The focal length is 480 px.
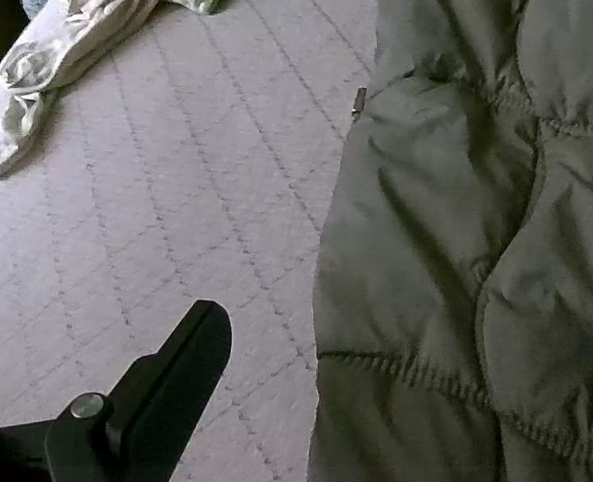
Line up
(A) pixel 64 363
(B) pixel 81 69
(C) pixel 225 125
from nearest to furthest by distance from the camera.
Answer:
(A) pixel 64 363
(C) pixel 225 125
(B) pixel 81 69

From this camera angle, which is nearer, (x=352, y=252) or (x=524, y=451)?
(x=524, y=451)

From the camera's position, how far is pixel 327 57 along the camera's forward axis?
26.3 cm

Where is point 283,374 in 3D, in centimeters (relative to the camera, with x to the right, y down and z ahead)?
(-0.7, 5.3, 18.5)

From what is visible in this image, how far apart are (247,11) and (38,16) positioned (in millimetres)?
285

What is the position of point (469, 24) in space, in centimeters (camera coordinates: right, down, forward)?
(5.5, -7.1, 13.9)

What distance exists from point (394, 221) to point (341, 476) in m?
0.07

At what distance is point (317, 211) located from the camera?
218mm

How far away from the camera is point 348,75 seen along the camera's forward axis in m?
0.25

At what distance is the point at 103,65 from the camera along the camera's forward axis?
315 mm

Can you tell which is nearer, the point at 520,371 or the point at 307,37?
the point at 520,371

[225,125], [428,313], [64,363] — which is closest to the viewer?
[428,313]

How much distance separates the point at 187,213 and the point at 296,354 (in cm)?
9.1

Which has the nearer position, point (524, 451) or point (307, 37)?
point (524, 451)

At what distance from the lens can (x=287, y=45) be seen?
10.84 inches

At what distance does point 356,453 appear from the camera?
0.10 m

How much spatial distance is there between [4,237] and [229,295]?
16.5cm

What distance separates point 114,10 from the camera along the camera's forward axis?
1.004ft

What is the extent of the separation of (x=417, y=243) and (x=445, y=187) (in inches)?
0.70

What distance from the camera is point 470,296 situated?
0.372 ft

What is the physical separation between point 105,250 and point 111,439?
174mm

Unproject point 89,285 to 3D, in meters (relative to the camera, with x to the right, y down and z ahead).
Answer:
(-0.106, 0.025, 0.228)

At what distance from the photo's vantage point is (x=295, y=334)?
19.3 centimetres
